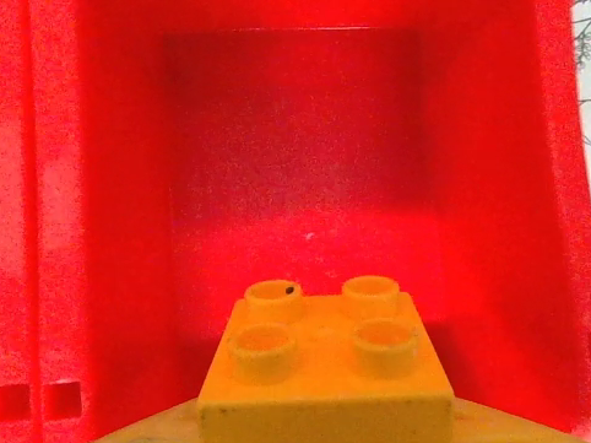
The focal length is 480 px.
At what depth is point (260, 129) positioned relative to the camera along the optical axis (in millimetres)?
178

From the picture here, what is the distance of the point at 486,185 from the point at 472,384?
0.217 feet

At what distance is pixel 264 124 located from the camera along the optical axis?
7.01 inches

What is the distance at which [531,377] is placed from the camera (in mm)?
117

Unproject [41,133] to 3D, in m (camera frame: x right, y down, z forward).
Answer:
(-0.051, -0.018, 0.098)

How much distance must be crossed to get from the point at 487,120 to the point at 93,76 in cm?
10.2

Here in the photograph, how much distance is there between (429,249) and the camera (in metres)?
0.176

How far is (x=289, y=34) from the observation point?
0.596ft

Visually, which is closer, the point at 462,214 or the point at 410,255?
the point at 462,214

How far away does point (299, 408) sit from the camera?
0.060 meters

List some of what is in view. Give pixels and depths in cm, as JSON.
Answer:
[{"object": "red tray", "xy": [504, 184], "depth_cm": 12.6}]

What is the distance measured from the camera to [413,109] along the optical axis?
0.593ft

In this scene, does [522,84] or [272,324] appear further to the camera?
[522,84]

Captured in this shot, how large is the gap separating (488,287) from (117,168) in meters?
0.107

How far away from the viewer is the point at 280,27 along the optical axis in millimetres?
180

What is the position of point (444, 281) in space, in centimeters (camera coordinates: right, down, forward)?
(5.5, 2.2, 17.3)

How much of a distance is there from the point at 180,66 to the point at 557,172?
0.435 feet

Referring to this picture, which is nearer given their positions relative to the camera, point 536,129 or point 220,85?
point 536,129
